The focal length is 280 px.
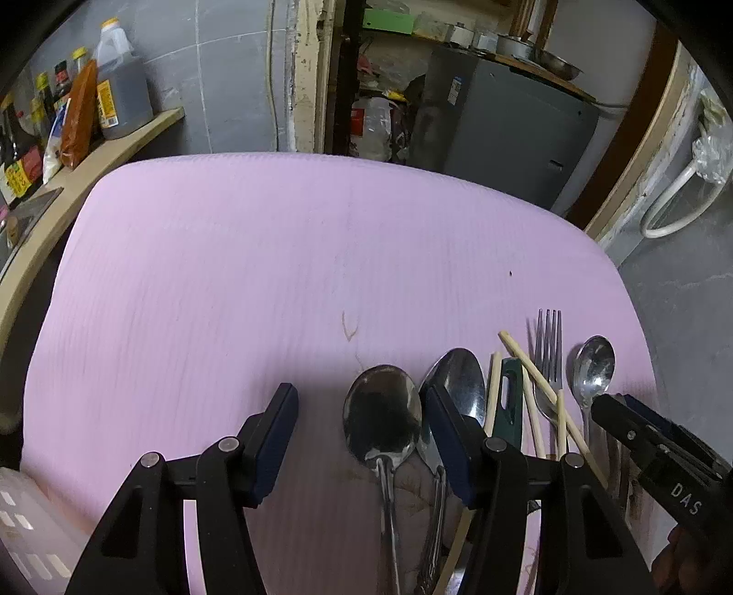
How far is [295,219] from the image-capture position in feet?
0.503

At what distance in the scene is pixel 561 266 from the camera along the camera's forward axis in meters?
0.178

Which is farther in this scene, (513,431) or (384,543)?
(513,431)

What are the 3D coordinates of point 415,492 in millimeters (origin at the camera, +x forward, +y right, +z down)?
(107, 24, 77)

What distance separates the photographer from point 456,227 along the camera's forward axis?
0.566 feet

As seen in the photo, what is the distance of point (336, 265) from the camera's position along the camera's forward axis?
15.0cm

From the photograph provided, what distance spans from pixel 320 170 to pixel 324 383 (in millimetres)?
135

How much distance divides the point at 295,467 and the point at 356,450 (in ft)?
0.091

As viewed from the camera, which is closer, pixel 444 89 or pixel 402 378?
pixel 402 378

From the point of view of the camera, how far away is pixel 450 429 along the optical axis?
8.6 centimetres

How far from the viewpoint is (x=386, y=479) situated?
0.107 metres

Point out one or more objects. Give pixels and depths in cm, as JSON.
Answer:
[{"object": "spoon", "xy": [384, 412], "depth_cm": 10.8}]

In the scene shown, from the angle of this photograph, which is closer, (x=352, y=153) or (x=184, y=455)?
(x=184, y=455)

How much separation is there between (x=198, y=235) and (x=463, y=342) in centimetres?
16.0

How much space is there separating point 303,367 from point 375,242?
8.2cm

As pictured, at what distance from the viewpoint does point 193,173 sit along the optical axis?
14.4 cm

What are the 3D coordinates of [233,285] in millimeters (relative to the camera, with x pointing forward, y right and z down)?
(135, -67, -18)

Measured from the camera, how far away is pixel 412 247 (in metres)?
0.162
